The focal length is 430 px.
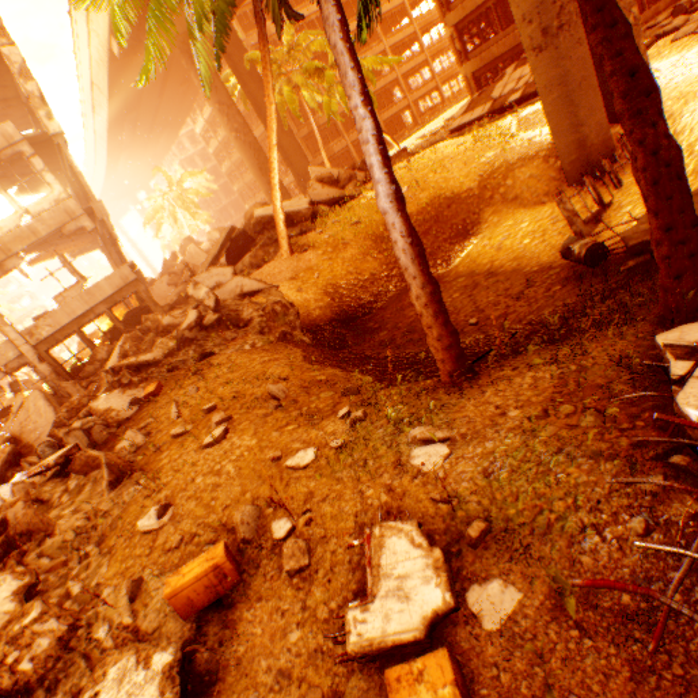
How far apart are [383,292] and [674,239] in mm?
10846

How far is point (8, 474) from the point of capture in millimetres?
13911

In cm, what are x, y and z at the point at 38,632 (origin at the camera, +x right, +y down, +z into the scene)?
(-381, 348, 506)

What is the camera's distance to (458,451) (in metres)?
4.87

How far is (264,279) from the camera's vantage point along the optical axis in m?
17.6

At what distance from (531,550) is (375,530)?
142cm

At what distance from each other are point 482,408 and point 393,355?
5336 mm

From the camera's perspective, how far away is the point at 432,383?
23.3 feet

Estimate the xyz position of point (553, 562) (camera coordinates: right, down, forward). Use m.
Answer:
(1.64, 1.73, 3.42)

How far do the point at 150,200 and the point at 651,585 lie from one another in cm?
5355

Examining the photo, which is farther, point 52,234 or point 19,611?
point 52,234

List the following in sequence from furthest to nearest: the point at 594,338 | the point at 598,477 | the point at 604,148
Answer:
1. the point at 604,148
2. the point at 594,338
3. the point at 598,477

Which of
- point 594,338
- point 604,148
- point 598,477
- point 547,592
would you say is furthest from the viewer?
point 604,148

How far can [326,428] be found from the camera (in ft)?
22.2

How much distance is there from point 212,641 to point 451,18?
3608 cm

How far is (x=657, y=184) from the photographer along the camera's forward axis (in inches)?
198

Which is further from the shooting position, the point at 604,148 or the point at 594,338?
the point at 604,148

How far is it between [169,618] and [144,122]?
54505 millimetres

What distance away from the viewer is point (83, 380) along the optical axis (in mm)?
17431

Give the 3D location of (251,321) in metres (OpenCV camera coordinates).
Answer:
(-3.20, -0.87, 14.29)

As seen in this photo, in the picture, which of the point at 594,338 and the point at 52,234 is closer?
the point at 594,338

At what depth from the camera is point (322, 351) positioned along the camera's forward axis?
11623mm

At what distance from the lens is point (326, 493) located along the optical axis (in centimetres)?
519
